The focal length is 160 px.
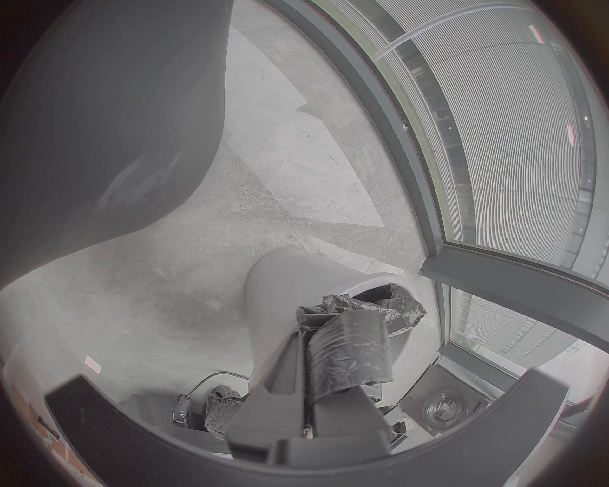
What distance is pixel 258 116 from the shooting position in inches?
10.02

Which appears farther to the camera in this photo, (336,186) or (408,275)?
(408,275)

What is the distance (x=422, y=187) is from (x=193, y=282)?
2.017ft

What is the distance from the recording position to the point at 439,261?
49.0cm

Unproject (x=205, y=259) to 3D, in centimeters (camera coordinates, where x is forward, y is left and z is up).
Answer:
(28.3, 18.6, -2.6)

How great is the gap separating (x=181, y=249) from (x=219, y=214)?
0.098 metres

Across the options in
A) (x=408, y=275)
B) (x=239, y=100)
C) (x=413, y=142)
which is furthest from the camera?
(x=408, y=275)

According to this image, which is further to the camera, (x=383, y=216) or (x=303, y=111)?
(x=383, y=216)

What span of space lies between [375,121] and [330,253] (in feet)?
1.155

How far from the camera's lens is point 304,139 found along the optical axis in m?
0.295

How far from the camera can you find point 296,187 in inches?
12.40

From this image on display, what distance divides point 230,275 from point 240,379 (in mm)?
323

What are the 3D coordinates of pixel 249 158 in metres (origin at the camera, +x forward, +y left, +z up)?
(0.271, 0.101, 0.159)

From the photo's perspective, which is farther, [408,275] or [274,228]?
[408,275]

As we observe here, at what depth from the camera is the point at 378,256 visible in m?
0.441

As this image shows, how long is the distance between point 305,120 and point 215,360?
587 mm

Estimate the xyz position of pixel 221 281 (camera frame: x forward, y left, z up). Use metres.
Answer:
(0.302, 0.164, -0.071)

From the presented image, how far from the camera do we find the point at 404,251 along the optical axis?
1.571ft

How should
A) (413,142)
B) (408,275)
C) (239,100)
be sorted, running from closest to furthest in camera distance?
(239,100)
(413,142)
(408,275)

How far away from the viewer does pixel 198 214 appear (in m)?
0.262

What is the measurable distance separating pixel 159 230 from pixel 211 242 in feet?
0.338

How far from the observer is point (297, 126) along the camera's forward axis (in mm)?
284

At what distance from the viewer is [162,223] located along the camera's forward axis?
240mm
